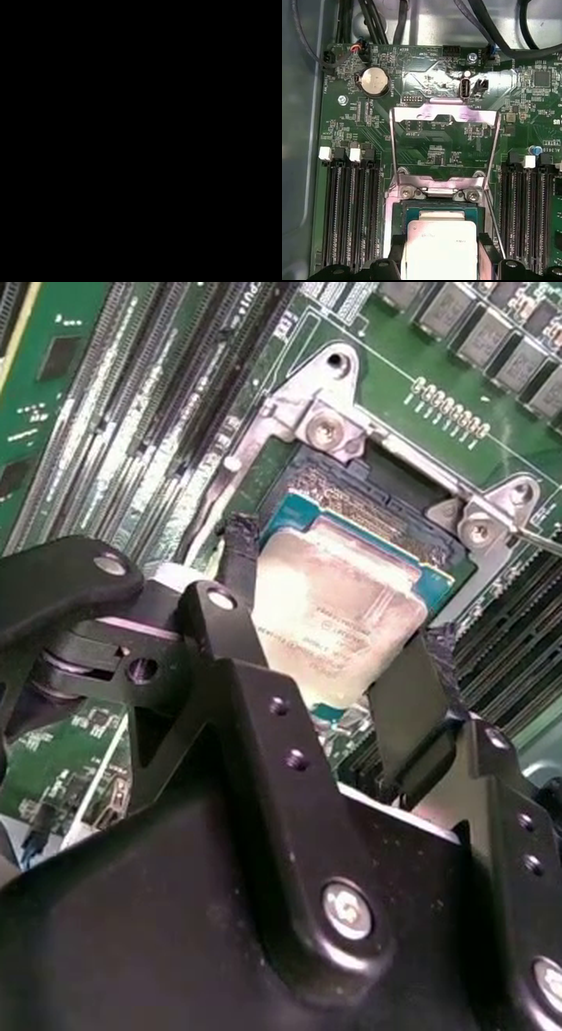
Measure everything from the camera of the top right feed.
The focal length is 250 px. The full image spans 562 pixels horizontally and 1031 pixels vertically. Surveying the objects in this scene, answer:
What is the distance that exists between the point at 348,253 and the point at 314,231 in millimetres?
29

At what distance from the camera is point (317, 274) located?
0.322 feet

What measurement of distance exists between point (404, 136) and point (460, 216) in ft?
0.223

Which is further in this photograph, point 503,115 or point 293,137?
point 503,115

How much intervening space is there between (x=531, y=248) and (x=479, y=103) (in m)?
0.108

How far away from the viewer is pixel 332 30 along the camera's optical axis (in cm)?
20.0

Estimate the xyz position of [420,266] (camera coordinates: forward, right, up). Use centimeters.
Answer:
(14.4, -0.1, -7.5)

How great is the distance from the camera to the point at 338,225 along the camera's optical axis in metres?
0.176

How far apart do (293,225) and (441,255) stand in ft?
0.314

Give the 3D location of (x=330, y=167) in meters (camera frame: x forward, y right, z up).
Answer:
(0.176, -0.065, -0.020)

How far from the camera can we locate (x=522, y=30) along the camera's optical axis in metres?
0.190

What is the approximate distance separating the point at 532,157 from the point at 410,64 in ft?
0.355

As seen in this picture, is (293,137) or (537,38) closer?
(293,137)

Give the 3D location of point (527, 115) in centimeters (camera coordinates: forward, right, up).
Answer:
(17.8, 7.7, 1.7)

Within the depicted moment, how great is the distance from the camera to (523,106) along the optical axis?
179 millimetres

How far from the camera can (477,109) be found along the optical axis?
17.9 centimetres

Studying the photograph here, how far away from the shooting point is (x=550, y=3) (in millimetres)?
198

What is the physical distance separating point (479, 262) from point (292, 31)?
17.6 cm

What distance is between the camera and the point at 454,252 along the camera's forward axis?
0.476 ft

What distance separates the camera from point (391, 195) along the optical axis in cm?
17.5
